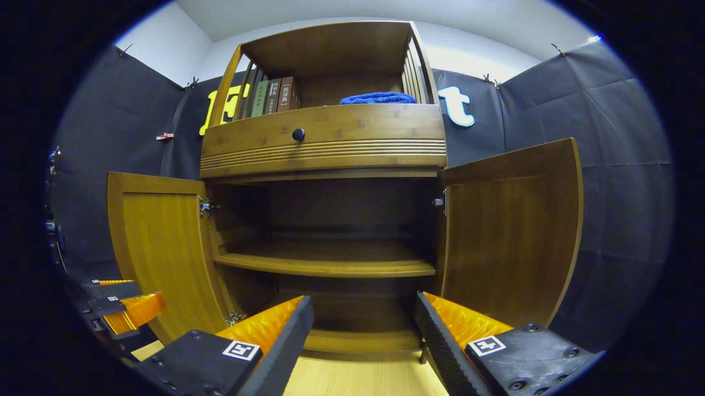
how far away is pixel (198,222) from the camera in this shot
approximately 16.6 inches
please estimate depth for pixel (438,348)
approximately 3.1 inches
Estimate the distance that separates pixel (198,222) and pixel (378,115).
approximately 19.8 inches
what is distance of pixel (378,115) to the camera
approximately 15.8 inches
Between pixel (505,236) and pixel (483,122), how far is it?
approximately 44.6 inches
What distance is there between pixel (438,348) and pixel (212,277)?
approximately 22.5 inches
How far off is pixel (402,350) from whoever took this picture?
approximately 17.6 inches
